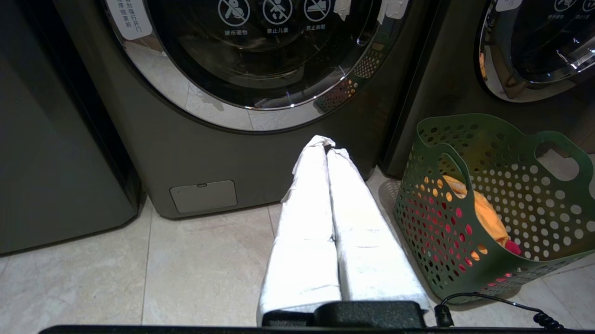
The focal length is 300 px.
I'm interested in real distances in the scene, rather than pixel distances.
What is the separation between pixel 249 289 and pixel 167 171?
0.343 m

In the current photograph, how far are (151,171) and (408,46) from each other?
0.645 m

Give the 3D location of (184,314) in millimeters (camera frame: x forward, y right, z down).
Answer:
(684, -256, 331)

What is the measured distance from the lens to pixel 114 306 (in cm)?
68.9

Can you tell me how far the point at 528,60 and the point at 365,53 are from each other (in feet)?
1.417

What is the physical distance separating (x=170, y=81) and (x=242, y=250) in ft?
1.520

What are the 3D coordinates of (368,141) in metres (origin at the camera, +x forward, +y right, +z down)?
(0.838, 0.198, -0.078)

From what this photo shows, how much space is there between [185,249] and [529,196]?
85.8 centimetres

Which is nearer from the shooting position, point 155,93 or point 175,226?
point 155,93

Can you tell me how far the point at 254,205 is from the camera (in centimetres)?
88.0

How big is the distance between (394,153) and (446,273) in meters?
0.388

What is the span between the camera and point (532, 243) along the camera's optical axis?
69.6 cm

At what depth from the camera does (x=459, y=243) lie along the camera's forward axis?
0.593 metres

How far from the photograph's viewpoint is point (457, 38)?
26.04 inches

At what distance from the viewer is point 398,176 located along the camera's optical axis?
3.268 feet

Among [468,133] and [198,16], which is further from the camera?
[468,133]

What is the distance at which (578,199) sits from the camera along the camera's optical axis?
60.0 cm

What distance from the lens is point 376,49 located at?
2.072 feet

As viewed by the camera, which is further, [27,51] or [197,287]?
[197,287]

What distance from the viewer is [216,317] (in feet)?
2.245

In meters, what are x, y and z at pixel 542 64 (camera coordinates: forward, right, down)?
(0.751, 0.614, -0.263)
